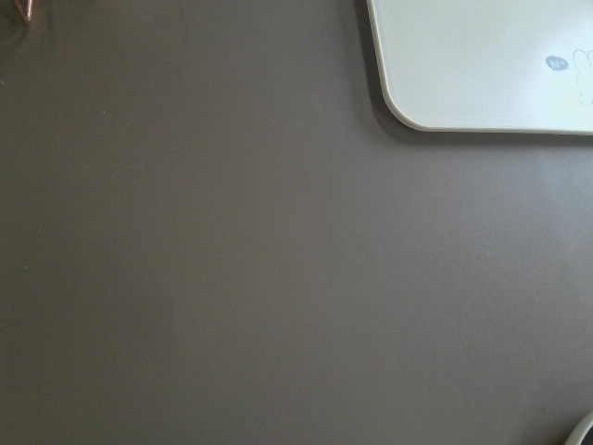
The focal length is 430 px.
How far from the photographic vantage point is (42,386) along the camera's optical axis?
238 mm

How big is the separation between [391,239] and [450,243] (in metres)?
0.05

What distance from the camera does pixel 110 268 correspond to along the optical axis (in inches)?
10.34

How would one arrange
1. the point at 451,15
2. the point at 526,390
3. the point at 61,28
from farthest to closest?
1. the point at 451,15
2. the point at 526,390
3. the point at 61,28

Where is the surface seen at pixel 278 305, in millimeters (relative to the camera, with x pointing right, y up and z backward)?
(-12, -53, -285)

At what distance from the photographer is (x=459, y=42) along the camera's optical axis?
0.38m

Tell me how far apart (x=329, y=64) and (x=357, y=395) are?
9.75 inches

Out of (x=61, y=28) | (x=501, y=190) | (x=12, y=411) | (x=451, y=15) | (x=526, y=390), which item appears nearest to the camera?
(x=12, y=411)

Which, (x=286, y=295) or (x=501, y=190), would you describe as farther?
(x=501, y=190)

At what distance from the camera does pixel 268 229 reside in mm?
296

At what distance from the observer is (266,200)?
11.84 inches

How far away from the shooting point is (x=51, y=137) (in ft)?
0.89

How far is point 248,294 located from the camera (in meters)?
0.28

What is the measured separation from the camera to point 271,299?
28.5 centimetres

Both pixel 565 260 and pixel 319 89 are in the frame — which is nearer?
pixel 319 89

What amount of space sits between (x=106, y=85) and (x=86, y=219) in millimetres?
93

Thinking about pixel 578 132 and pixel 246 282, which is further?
pixel 578 132

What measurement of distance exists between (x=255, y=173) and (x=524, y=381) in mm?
254

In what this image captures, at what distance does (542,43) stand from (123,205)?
403mm

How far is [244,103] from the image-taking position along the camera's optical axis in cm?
31.4

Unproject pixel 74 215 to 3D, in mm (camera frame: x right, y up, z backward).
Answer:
(-136, 6, -264)

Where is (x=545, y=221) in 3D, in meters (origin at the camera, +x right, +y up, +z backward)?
(0.211, 0.003, -0.365)

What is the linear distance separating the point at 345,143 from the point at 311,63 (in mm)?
70
